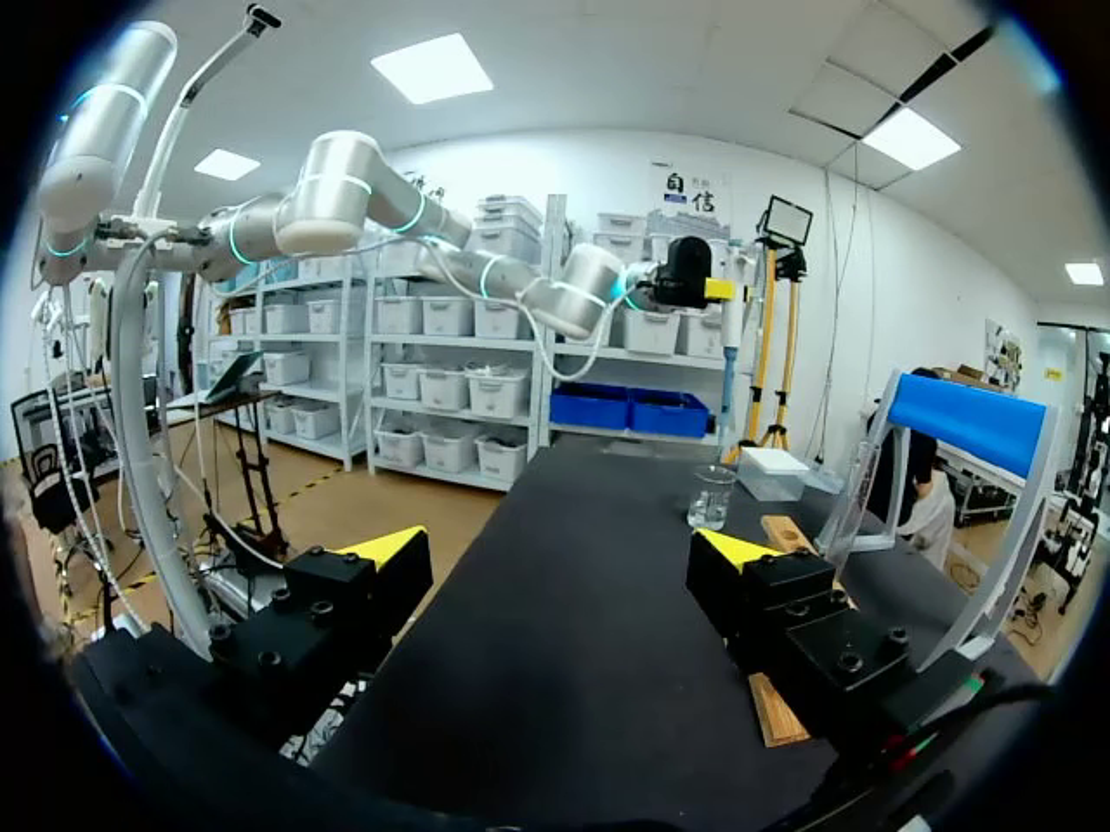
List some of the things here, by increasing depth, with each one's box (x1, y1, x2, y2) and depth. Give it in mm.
white storage bin: [617, 309, 680, 354]; 1794 mm
white storage bin: [678, 305, 723, 359]; 1804 mm
blue plastic bin: [630, 390, 709, 439]; 1848 mm
white storage bin: [598, 213, 647, 237]; 1861 mm
white storage bin: [593, 232, 643, 263]; 1876 mm
blue plastic bin: [550, 383, 630, 430]; 1905 mm
white storage bin: [467, 369, 529, 419]; 1941 mm
white storage bin: [475, 300, 531, 340]; 1998 mm
white storage bin: [420, 367, 468, 411]; 2035 mm
white storage bin: [421, 296, 473, 336]; 2052 mm
white storage bin: [375, 296, 423, 335]; 2067 mm
white storage bin: [475, 437, 527, 482]; 2130 mm
white storage bin: [307, 300, 364, 335]; 2136 mm
white storage bin: [421, 426, 477, 473]; 2154 mm
white storage bin: [382, 362, 423, 400]; 2201 mm
white storage bin: [265, 303, 309, 335]; 2325 mm
white storage bin: [264, 350, 310, 385]; 2329 mm
white storage bin: [291, 402, 340, 439]; 2404 mm

